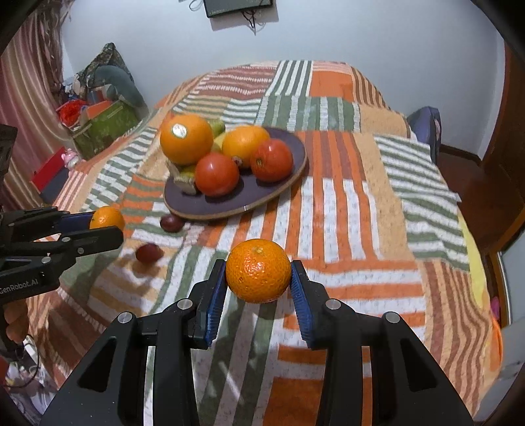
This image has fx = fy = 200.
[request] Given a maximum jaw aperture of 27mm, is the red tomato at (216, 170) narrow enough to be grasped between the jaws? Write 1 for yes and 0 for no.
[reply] 0
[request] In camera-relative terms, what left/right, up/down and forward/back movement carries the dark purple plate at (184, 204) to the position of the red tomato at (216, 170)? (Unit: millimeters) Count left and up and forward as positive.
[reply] (-41, 33, -24)
